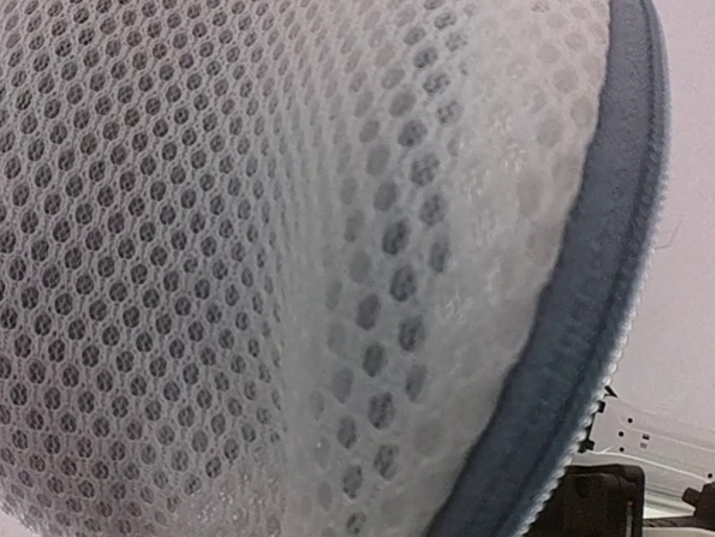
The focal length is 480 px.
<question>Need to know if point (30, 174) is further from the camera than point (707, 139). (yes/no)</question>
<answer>No.</answer>
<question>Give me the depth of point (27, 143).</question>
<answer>71 mm.</answer>
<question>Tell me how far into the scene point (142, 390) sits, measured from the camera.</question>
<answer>78 mm.</answer>
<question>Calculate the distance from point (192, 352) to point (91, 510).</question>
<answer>40 mm.</answer>
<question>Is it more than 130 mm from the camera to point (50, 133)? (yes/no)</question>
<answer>No.</answer>
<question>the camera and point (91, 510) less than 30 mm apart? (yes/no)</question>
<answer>No.</answer>
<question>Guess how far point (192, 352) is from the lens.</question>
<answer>80 mm.</answer>
